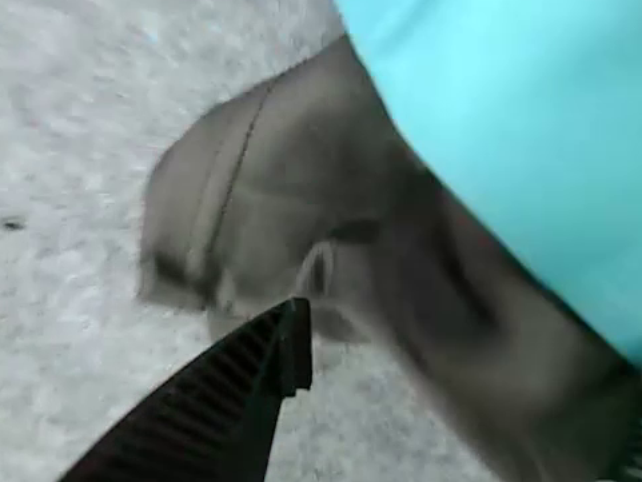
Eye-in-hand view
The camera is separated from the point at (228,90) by 15.7 centimeters.
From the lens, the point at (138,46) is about 15.1 centimeters away.
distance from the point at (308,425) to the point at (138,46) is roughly 12.9 centimeters
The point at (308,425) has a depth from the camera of 20.5 centimeters.
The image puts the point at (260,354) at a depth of 11.2 centimeters.
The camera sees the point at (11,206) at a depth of 17.1 centimeters.
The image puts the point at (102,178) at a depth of 16.7 centimeters.
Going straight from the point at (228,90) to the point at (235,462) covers 9.8 centimeters.
